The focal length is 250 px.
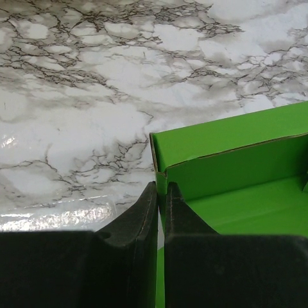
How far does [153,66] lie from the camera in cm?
28.9

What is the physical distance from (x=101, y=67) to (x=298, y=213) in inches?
9.27

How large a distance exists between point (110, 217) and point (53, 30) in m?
0.213

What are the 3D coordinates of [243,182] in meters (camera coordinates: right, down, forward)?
(0.064, 0.020, 0.176)

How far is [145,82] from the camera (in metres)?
0.279

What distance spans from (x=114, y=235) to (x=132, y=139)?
0.600 feet

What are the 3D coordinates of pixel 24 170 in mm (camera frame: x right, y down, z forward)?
(-113, 14, 227)

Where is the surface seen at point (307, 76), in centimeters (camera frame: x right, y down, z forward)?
(21.0, -10.7, 32.8)

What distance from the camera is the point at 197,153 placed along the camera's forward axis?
0.115 m

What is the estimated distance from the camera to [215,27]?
12.94 inches

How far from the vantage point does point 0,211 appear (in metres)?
0.213

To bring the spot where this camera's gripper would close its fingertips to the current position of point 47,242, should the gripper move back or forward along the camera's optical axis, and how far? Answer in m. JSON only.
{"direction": "back", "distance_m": 0.114}

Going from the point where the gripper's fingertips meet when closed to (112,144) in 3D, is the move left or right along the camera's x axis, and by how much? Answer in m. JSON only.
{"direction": "left", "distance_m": 0.046}

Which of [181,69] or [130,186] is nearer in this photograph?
[130,186]

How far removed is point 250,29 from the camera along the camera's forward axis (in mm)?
340

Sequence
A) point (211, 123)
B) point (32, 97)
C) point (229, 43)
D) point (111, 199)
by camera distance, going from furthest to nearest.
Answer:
point (229, 43), point (32, 97), point (111, 199), point (211, 123)

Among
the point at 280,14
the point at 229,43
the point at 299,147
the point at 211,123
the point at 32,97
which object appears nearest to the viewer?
the point at 211,123

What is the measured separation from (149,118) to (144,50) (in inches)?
3.50

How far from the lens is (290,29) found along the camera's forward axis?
0.356 metres

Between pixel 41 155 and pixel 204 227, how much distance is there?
0.637ft

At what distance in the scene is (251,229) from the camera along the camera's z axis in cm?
16.9

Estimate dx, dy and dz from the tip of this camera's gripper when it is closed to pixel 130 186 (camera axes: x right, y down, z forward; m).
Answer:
(-0.028, 0.010, 0.088)

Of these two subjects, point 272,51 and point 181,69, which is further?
point 272,51

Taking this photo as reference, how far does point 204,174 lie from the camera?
159mm

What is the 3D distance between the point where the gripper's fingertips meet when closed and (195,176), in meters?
0.024

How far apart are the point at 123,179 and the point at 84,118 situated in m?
0.072

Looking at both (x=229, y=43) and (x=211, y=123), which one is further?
(x=229, y=43)
